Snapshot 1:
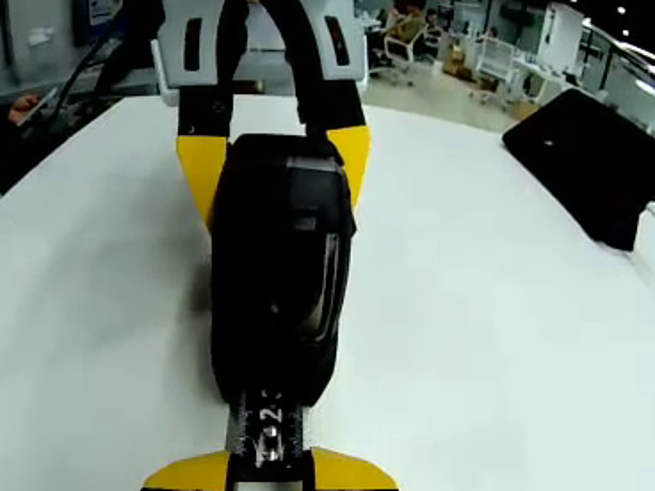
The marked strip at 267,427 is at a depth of 118 mm.
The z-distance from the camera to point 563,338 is 198 mm.
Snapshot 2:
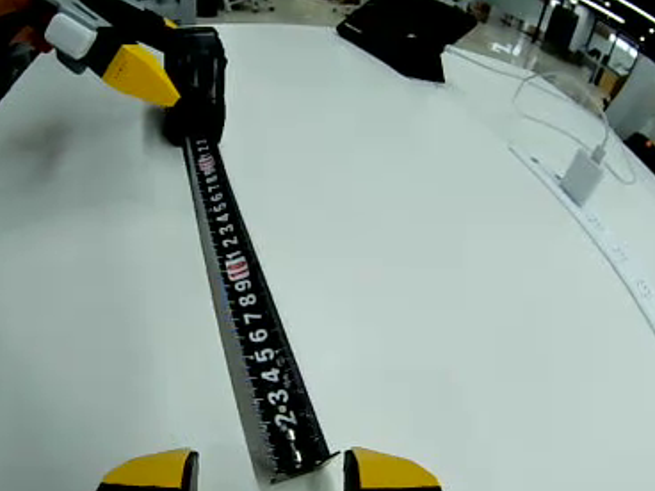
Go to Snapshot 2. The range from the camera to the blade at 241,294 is 174 mm.
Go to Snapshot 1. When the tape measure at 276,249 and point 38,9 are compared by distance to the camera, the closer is the tape measure at 276,249.
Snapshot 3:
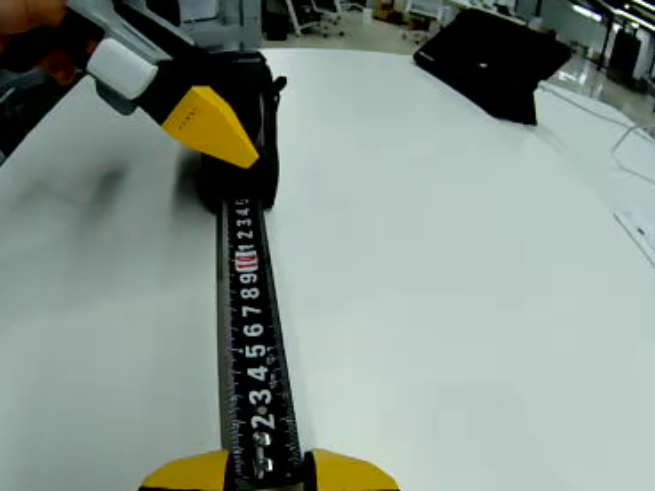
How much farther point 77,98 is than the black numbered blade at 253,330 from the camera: 235 mm.
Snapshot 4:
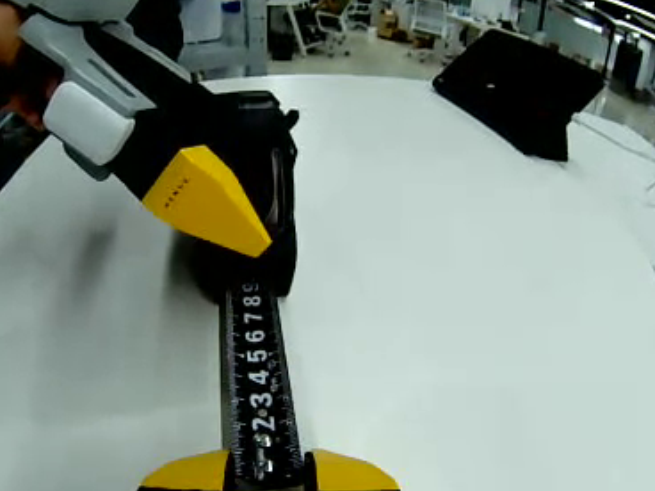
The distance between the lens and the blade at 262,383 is 125 mm.
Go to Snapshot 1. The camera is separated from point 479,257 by 249 mm.
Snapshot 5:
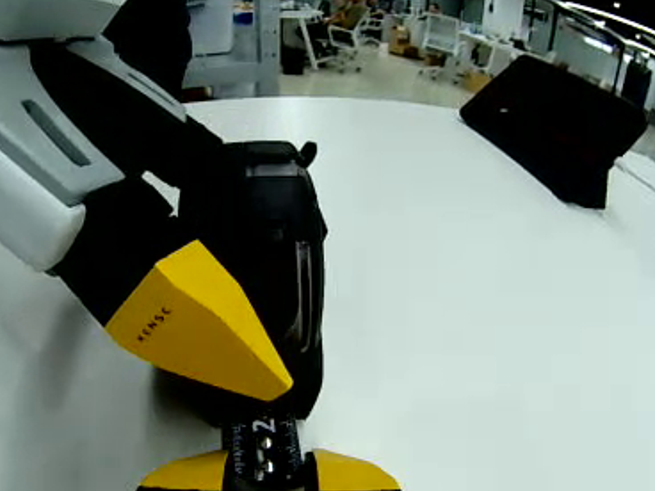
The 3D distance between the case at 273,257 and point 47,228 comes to 60 mm.
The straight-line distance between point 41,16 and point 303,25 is 3763 mm.
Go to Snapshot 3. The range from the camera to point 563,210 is 277 mm.
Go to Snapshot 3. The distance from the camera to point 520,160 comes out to 331 mm.
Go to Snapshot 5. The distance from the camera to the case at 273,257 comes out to 104 mm.
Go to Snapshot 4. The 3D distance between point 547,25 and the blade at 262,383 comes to 6021 mm.
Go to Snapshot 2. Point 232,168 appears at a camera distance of 259 mm.
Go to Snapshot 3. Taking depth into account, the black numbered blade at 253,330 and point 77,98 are 433 mm apart.
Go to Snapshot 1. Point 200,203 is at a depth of 146 mm.
